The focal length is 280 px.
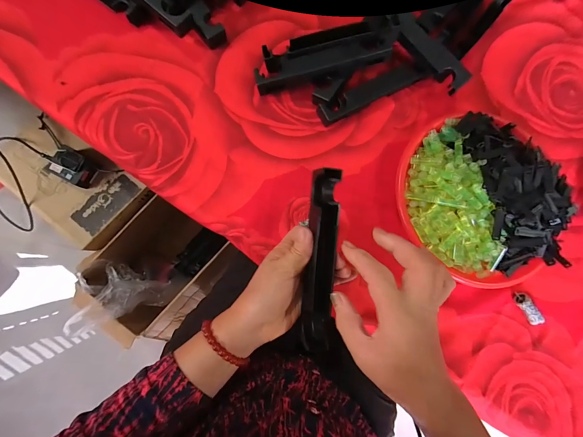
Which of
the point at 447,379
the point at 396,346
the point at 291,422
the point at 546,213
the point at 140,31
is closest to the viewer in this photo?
the point at 396,346

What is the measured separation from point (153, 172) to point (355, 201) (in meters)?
0.300

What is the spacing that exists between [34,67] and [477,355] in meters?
0.775

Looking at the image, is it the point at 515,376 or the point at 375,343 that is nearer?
the point at 375,343

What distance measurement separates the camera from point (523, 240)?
0.370 metres

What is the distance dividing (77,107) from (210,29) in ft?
0.747

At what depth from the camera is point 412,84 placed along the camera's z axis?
44.4cm

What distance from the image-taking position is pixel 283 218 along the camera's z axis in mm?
395

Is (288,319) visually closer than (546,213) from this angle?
Yes

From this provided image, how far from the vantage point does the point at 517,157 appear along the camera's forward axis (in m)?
0.377

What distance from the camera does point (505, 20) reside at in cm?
47.0

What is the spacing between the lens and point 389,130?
17.03 inches

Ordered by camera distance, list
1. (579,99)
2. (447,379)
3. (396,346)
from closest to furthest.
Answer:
(396,346)
(447,379)
(579,99)

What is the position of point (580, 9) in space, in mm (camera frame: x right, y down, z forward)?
(526, -380, 502)

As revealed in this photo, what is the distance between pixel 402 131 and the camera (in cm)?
43.2

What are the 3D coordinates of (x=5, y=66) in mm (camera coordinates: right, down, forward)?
(-426, -227, 412)

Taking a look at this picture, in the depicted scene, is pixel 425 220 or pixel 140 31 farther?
pixel 140 31

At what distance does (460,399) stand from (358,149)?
12.79 inches

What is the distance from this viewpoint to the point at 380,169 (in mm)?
417

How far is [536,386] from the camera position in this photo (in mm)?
404

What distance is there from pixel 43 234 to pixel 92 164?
57.7 centimetres

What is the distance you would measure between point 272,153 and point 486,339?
412 mm

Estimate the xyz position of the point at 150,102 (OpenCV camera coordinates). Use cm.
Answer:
(-21.5, -17.7, 42.0)
